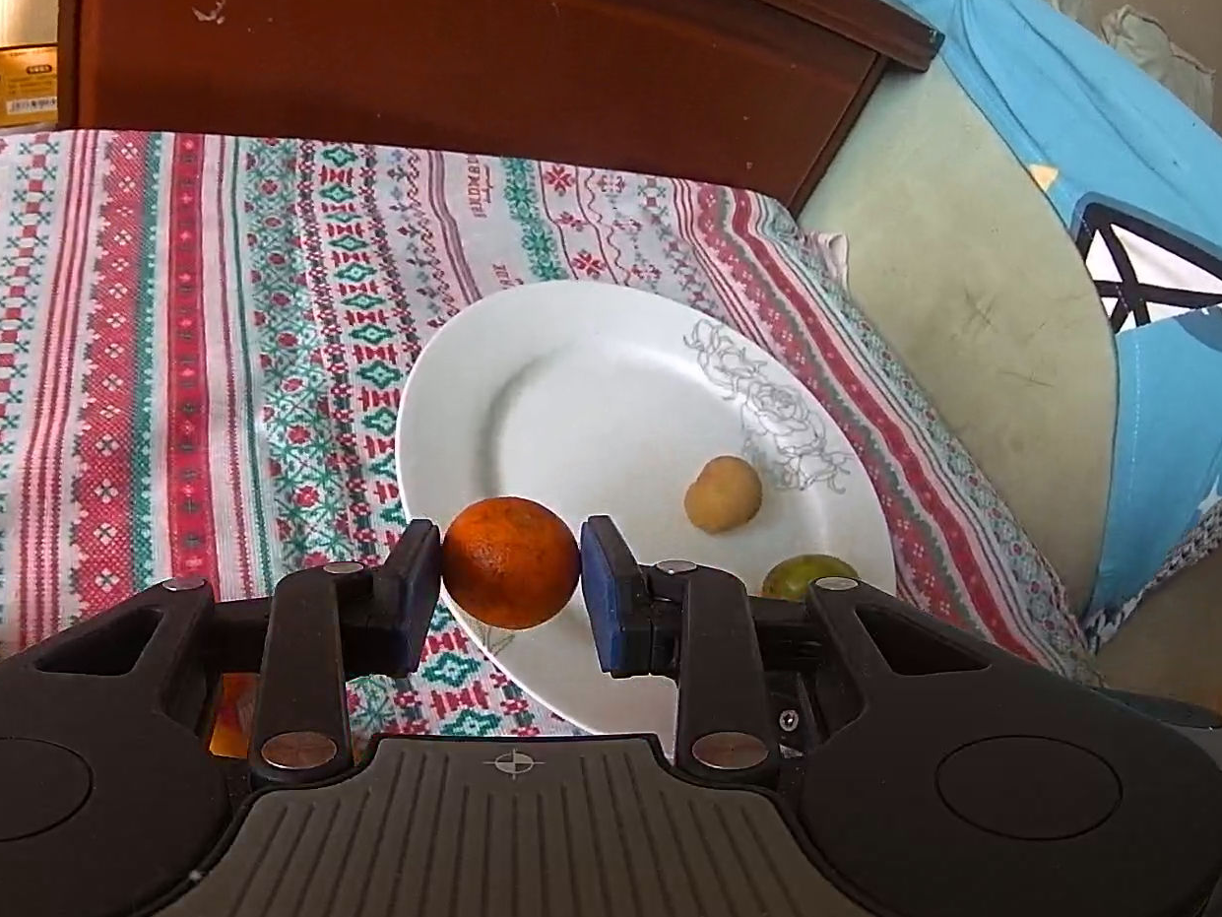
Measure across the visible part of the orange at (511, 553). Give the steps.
True size ≈ 2.7 cm
Endpoints: (511, 497), (511, 629)
Size in pixels = 629 − 497 = 132 px
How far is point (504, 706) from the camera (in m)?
0.193
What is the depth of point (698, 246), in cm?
40.2
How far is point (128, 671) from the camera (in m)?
0.075
